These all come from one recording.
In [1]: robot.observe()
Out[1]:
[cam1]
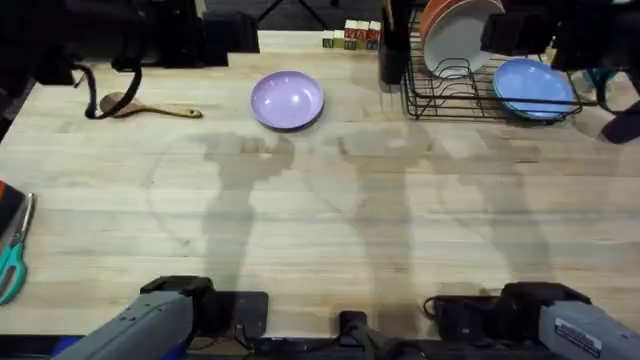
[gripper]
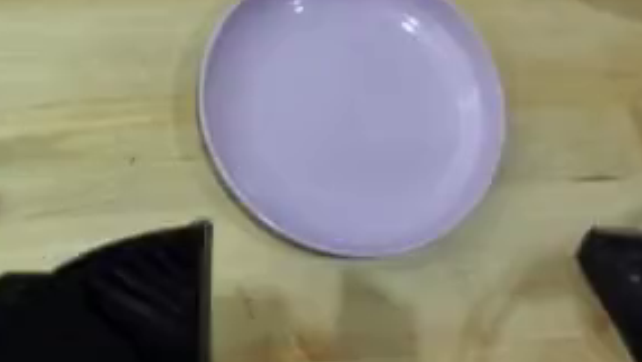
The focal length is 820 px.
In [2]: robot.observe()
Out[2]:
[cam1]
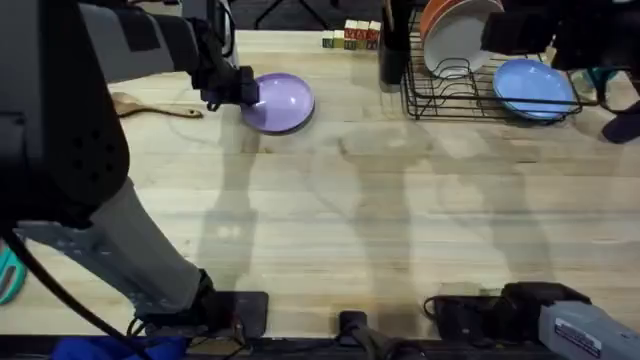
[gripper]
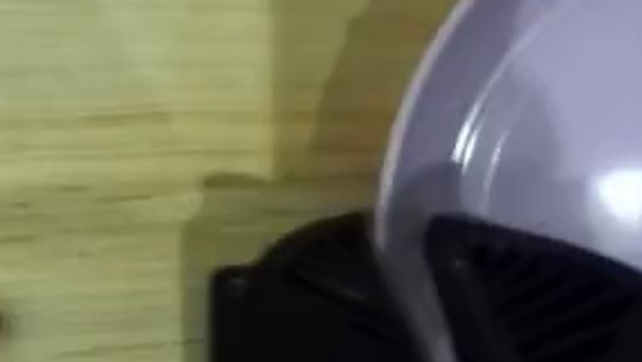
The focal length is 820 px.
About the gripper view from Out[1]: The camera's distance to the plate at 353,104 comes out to 486 mm.
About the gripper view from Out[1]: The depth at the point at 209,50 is 448 mm.
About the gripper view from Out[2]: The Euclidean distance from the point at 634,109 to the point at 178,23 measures 114 mm.
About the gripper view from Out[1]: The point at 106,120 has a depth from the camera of 450 mm.
